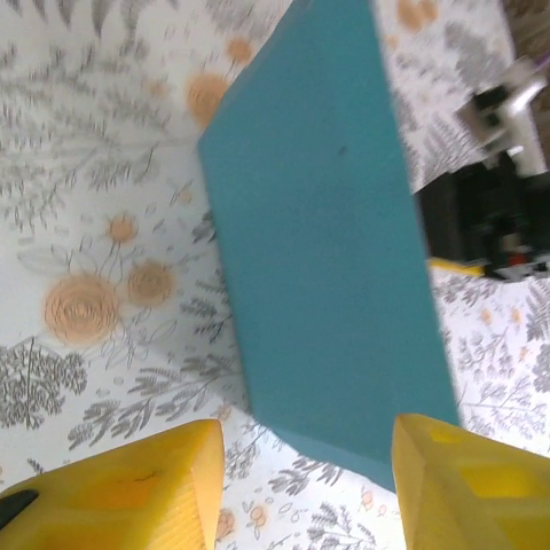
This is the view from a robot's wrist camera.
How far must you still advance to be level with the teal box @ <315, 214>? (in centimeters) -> 12.0 cm.
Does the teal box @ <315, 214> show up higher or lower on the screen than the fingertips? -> Higher.
